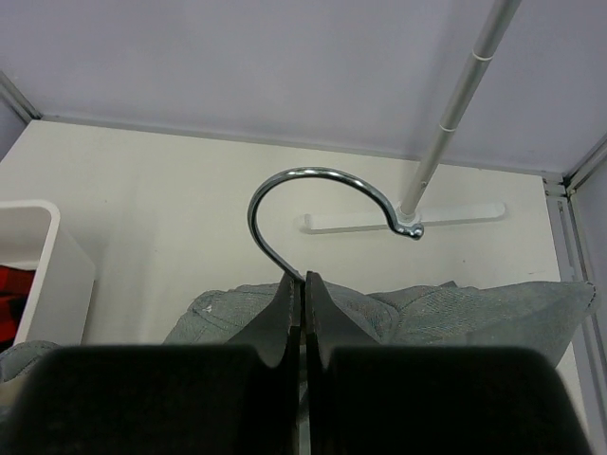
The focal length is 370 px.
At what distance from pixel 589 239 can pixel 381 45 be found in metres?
0.51

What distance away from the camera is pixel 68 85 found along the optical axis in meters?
0.75

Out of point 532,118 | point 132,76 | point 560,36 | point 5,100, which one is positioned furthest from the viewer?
point 5,100

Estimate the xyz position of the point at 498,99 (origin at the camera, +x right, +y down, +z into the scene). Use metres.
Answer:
(0.322, -0.224, 0.621)

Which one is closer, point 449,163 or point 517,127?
point 517,127

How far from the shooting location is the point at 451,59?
0.57 m

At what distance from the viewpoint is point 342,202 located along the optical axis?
0.70 m

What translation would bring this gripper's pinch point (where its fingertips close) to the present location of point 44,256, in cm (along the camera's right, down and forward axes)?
(-33.7, 1.3, 32.3)

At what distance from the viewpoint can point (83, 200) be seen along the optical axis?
71.6 centimetres

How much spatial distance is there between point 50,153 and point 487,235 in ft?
2.92

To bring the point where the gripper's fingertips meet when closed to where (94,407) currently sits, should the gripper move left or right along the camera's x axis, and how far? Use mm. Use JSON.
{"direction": "left", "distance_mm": 16}

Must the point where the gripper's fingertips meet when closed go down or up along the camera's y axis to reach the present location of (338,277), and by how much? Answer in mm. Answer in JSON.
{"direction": "down", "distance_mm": 58}

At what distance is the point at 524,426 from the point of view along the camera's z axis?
3.0 centimetres

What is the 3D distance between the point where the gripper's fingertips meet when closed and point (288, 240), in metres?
0.52

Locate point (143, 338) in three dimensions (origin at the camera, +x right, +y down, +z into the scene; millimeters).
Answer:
(-258, 169, 581)

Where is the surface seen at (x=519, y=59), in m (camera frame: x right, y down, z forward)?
(0.320, -0.260, 0.554)

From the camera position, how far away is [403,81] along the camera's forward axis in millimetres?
619

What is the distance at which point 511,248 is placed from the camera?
65.0cm

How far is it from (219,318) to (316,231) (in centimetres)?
48.0

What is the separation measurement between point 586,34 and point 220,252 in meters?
0.64

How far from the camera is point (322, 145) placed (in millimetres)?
774

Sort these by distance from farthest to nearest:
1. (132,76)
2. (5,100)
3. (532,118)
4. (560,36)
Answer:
(5,100)
(132,76)
(532,118)
(560,36)

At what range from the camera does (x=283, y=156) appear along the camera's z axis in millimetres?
760

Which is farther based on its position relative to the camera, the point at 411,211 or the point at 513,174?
the point at 513,174

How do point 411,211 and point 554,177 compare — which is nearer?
point 411,211

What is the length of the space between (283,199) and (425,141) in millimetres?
303

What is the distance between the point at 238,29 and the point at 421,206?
17.14 inches
